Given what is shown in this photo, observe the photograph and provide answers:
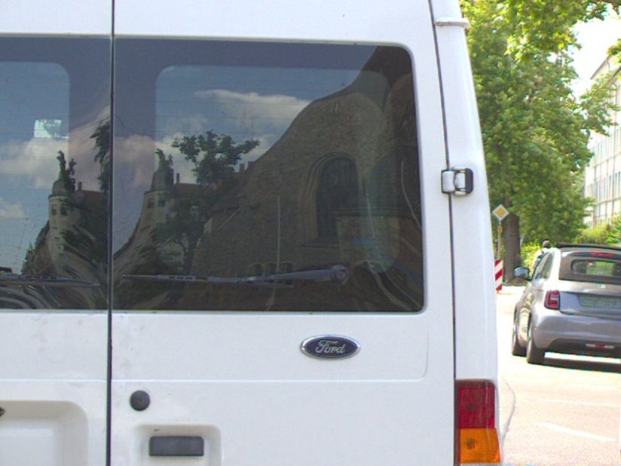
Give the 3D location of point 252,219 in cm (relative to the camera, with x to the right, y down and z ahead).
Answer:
(-19, -4, 848)

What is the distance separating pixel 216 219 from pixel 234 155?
0.71 ft

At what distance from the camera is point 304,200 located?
27.7ft

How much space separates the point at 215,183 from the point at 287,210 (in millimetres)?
252

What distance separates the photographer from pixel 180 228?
8.51 m

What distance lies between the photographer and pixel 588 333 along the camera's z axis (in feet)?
103

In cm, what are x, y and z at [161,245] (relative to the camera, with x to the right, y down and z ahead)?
(-49, 4, 847)

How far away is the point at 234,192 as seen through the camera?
8.44 meters

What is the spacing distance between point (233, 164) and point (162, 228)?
0.32 m

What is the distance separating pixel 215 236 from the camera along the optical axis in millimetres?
8374

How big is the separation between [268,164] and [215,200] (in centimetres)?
22

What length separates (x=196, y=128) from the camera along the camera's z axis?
8378mm

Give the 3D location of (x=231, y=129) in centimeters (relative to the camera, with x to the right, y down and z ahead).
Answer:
(-26, -34, 847)

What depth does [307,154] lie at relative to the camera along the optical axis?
8.45 metres

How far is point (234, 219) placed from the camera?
8.47m

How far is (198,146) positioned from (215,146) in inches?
3.9

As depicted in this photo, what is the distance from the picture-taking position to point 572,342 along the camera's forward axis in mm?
31411
